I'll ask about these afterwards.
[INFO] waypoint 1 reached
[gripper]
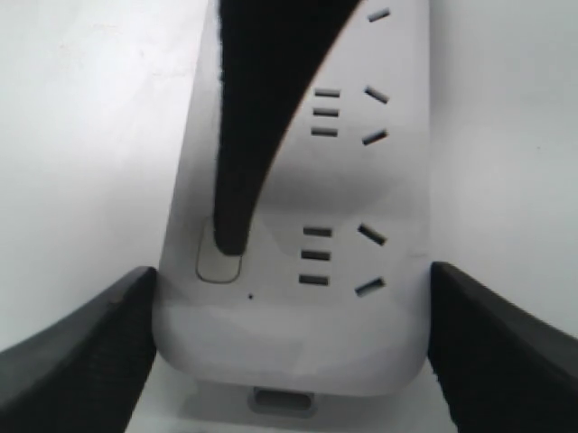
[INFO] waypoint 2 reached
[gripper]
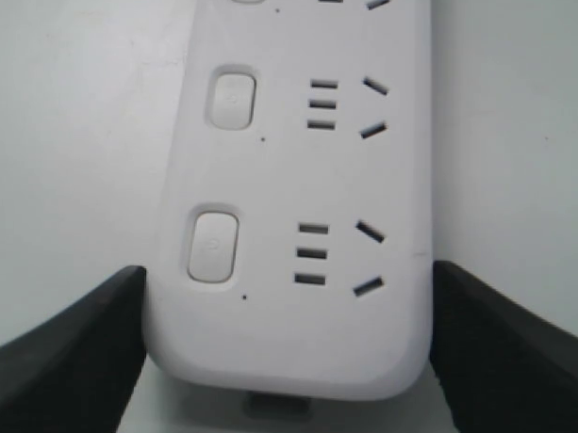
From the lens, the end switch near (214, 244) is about 0.108 metres away.
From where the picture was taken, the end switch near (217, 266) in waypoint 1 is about 0.105 metres away.
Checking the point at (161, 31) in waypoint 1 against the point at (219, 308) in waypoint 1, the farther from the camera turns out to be the point at (161, 31) in waypoint 1.
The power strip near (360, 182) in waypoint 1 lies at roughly 0.110 metres from the camera.
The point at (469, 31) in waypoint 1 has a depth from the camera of 0.170 metres.
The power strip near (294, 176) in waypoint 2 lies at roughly 0.111 metres from the camera.
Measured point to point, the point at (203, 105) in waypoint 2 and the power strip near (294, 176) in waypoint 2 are 0.030 metres apart.
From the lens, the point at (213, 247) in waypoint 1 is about 0.106 metres away.
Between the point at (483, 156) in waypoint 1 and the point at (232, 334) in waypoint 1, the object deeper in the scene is the point at (483, 156) in waypoint 1.
